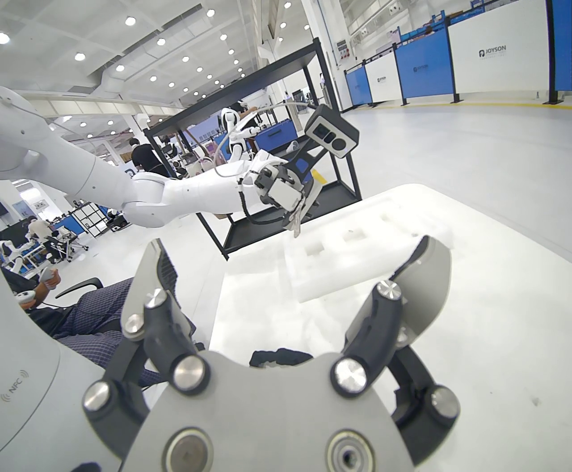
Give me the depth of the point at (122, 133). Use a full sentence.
The camera is separated from the point at (122, 133) by 5334 millimetres.
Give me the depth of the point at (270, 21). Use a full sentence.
The camera is separated from the point at (270, 21) by 5030 millimetres.
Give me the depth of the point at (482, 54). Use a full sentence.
The camera is separated from the point at (482, 54) by 2248 millimetres.
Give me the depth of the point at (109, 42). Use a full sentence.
The camera is separated from the point at (109, 42) by 3574 millimetres.
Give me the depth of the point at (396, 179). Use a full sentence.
The camera is separated from the point at (396, 179) by 1862 millimetres.
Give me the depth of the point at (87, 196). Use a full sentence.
The camera is separated from the point at (87, 196) by 407 millimetres.
